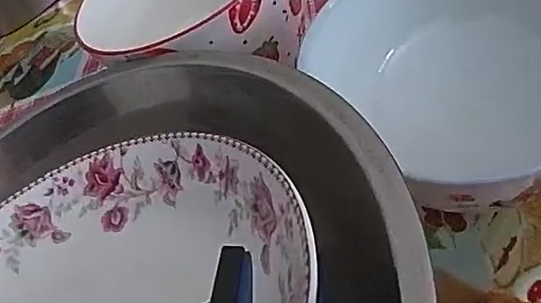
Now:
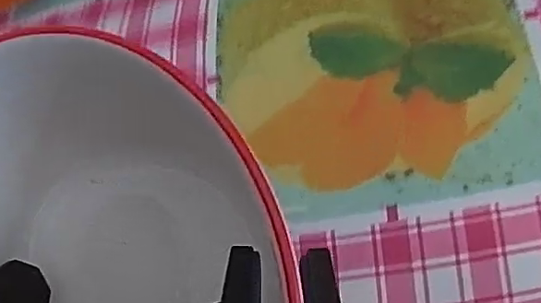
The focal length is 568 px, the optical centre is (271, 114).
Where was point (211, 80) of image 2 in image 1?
out of view
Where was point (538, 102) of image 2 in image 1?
out of view
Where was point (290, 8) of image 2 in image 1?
out of view
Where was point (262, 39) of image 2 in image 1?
out of view
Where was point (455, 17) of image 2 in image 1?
out of view
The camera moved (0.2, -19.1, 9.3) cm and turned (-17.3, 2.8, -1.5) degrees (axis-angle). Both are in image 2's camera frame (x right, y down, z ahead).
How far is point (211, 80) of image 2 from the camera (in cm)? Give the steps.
Same point in image 1: out of view, so can't triangulate
Depth by eye ≈ 21.2 cm
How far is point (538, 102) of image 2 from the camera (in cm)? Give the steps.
Same point in image 1: out of view, so can't triangulate
Depth by eye ≈ 16.8 cm
